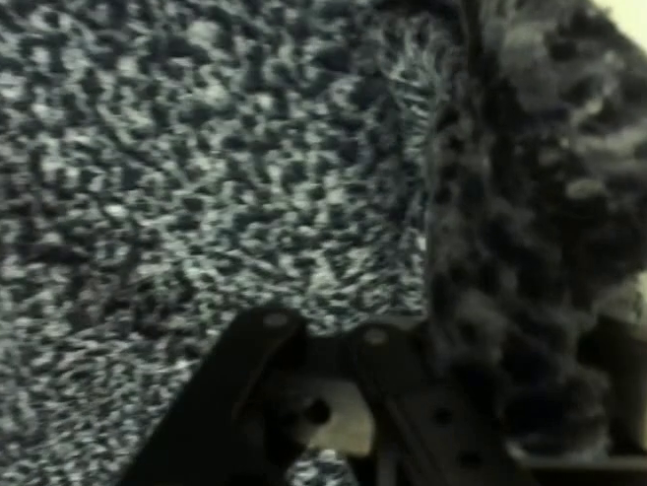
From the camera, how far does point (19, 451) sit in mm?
388

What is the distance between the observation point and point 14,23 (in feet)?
0.924

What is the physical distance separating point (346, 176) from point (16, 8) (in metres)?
0.142

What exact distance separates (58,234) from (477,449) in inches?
11.25

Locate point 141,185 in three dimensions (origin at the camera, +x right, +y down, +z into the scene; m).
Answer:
(-0.081, -0.026, 0.326)

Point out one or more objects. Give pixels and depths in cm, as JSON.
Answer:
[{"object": "fleece", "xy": [121, 175], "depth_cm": 32.5}]

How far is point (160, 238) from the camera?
13.70 inches

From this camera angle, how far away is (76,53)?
0.288 m

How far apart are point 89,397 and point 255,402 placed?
0.297 m

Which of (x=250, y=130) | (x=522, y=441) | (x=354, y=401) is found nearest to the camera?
(x=354, y=401)

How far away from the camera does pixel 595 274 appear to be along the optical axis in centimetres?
16.7

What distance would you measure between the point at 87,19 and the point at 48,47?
22 millimetres

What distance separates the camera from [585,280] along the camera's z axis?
16.8 centimetres

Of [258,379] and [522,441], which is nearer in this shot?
[258,379]

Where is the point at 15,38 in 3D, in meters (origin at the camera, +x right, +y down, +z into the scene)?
(-0.121, -0.080, 0.286)

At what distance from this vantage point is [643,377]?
0.412ft

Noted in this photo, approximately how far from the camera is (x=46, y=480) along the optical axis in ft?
1.293

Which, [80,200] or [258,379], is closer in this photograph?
[258,379]
